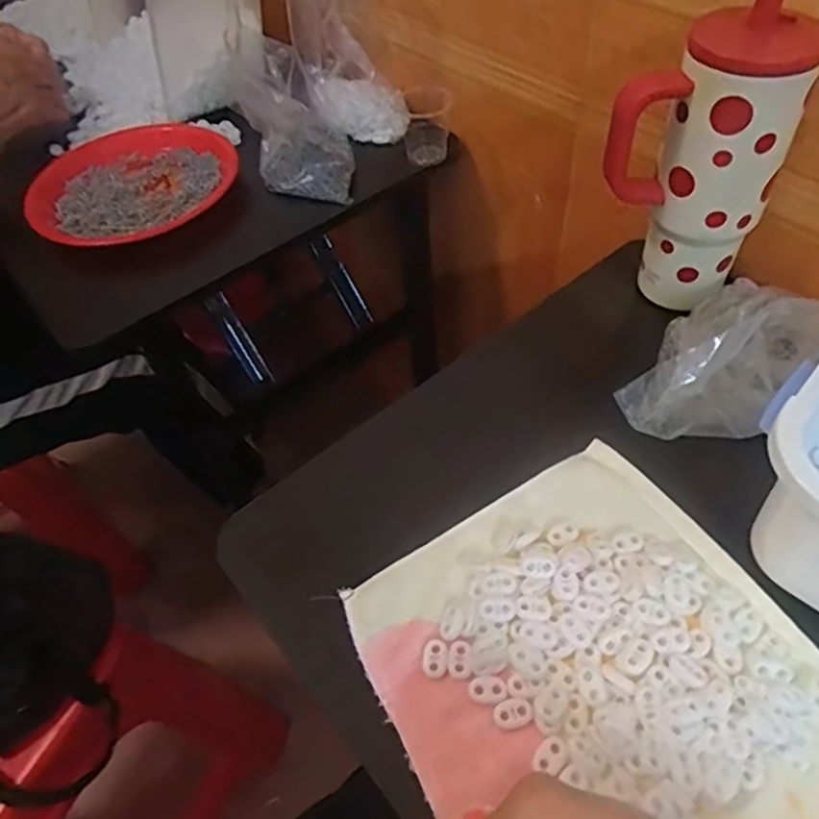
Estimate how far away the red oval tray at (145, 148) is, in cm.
77.1
